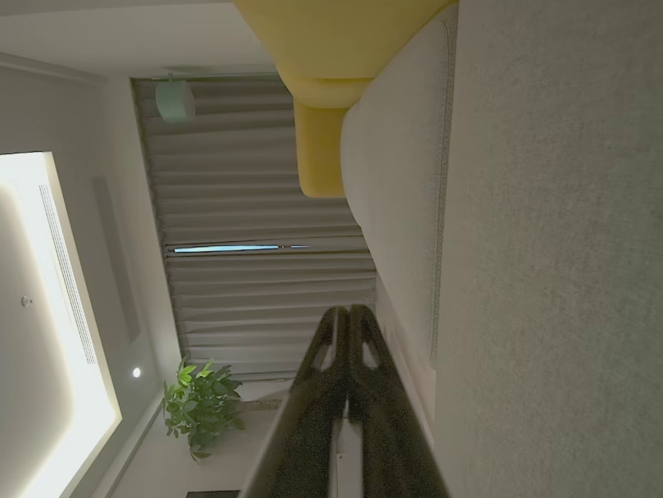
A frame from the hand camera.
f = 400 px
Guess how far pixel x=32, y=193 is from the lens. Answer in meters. 2.46
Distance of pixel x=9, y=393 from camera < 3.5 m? Yes.
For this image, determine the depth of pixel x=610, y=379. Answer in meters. 0.15
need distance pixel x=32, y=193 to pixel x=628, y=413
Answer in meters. 3.02
